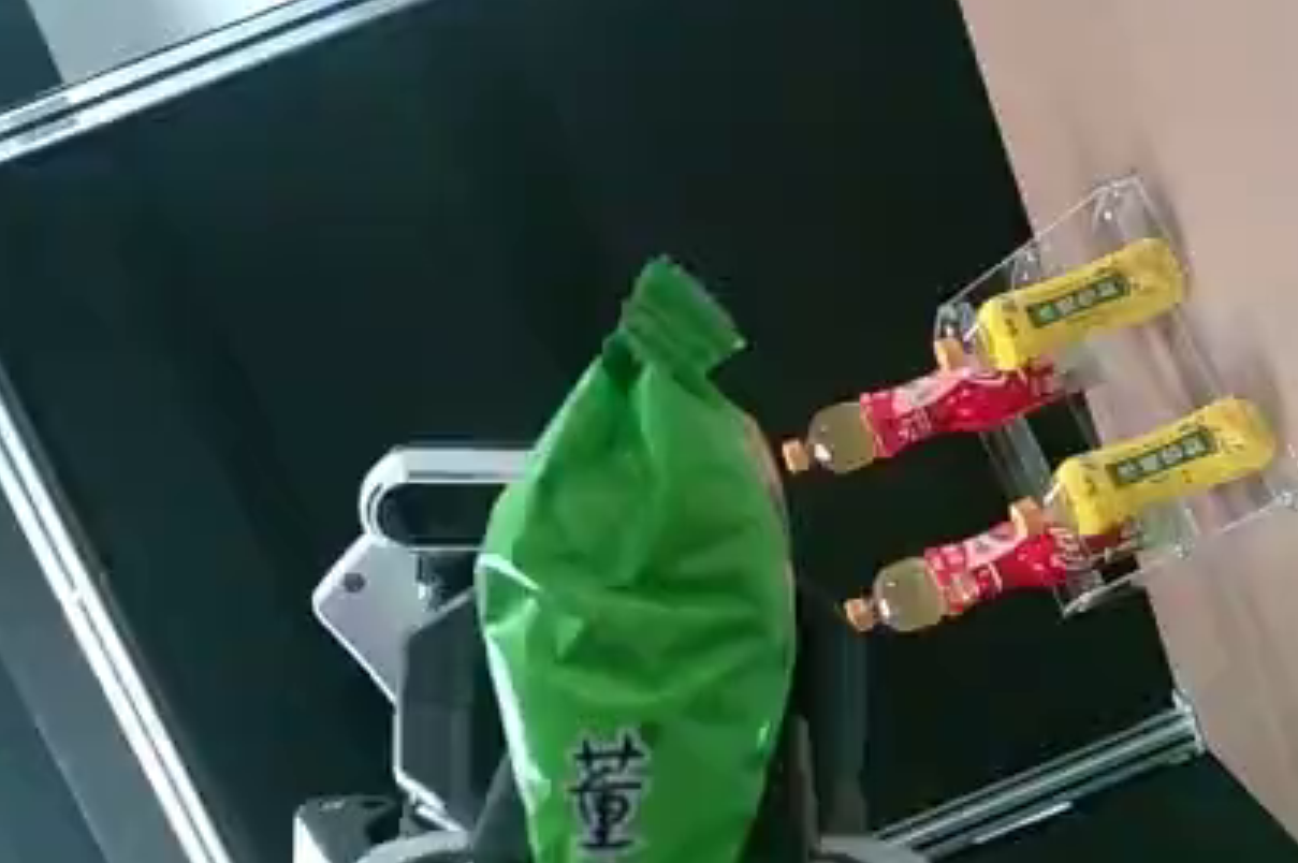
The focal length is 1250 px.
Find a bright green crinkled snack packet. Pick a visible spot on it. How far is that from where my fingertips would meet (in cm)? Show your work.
Where the fingertips would meet: at (667, 770), depth ≈ 15.6 cm
Bright green crinkled snack packet: at (636, 561), depth ≈ 12.1 cm
Forward = object depth - fingertip depth = 12.1 - 15.6 = -3.5 cm
Right of the fingertips ≈ -0.1 cm
Down from the fingertips ≈ -3.2 cm
Straight-line distance = √(forward² + right² + down²) = √((-3.5)² + (-0.1)² + (-3.2)²) = 4.7 cm
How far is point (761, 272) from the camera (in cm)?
140.2
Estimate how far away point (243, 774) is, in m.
1.437
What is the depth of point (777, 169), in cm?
138.6
